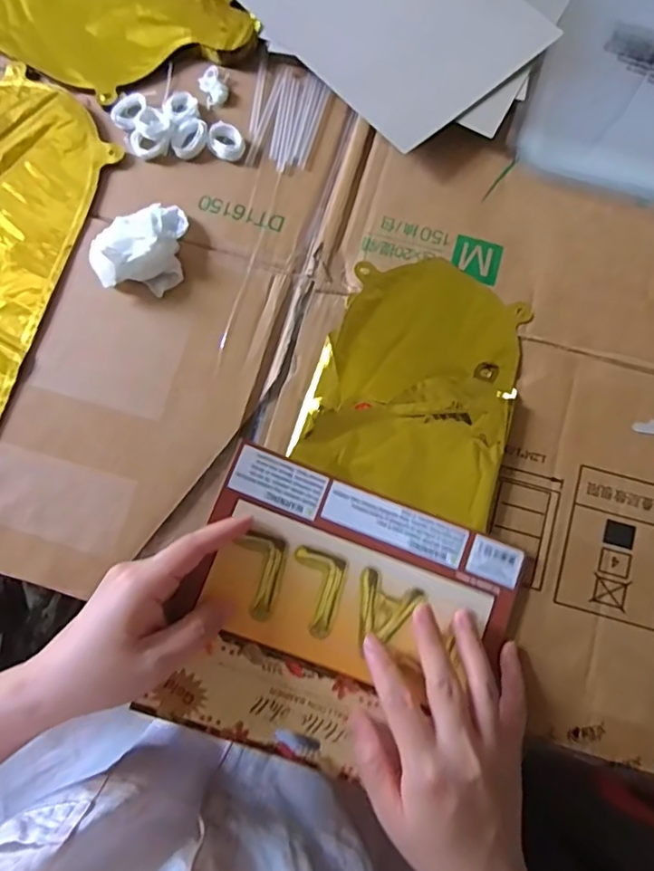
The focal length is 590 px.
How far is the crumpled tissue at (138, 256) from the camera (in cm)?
39.7
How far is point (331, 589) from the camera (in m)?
0.335
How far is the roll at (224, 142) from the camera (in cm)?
42.8
